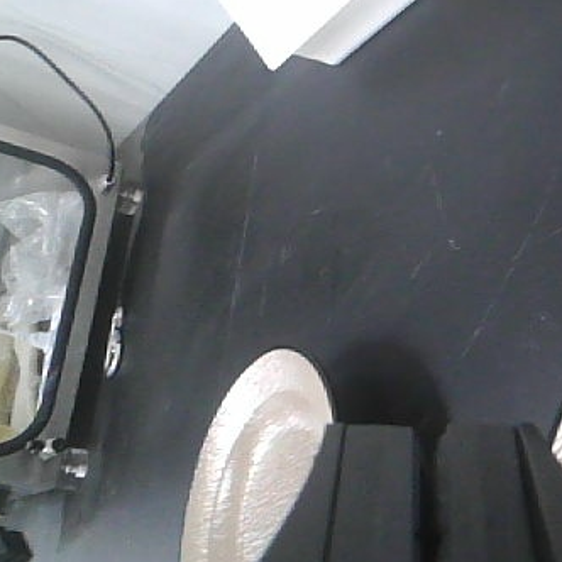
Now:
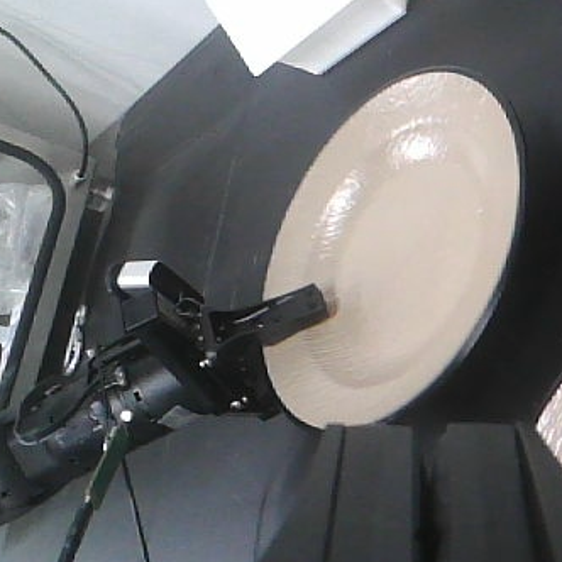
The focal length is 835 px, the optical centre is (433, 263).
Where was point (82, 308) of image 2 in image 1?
[118, 311]
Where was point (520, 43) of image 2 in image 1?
[535, 18]
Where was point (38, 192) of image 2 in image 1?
[68, 198]
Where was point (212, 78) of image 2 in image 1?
[230, 76]
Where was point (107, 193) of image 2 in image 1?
[136, 196]
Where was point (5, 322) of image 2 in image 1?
[46, 328]
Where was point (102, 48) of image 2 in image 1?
[121, 53]
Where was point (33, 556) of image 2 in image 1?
[87, 554]
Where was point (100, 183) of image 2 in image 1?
[129, 187]
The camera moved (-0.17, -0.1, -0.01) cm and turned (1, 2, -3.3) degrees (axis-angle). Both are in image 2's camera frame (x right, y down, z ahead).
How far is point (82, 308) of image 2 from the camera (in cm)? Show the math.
Same point in image 1: (118, 311)
Lens distortion: small
Corrected for the turn = (118, 311) rotated by (-1, -2, 3.3) degrees = (81, 307)
Shift in x = 81 - 82 = -1 px, too small to triangulate
Depth ≈ 105.7 cm
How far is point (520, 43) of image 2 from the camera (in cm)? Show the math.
Same point in image 1: (535, 18)
Lens distortion: small
Corrected for the turn = (535, 18) rotated by (-1, -2, 3.3) degrees = (518, 40)
Shift in y = 40 - 43 = -3 px, too small to triangulate
Depth ≈ 51.7 cm
